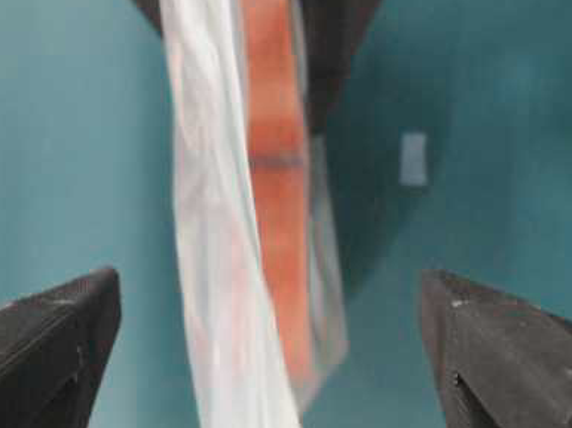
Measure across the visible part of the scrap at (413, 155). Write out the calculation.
Actual span: about 2.0 cm
Endpoints: (413, 131), (413, 187)
Apparent span = 187 - 131 = 56 px
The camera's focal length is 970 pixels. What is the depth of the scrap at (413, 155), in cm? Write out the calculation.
Distance from the camera = focal length * actual span / apparent span = 970 * 2.0 / 56 = 34.6 cm
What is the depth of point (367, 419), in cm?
35.3
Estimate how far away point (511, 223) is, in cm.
34.6
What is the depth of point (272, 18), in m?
0.233
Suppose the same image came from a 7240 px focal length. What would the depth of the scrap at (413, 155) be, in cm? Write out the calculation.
Distance from the camera = focal length * actual span / apparent span = 7240 * 2.0 / 56 = 258.6 cm
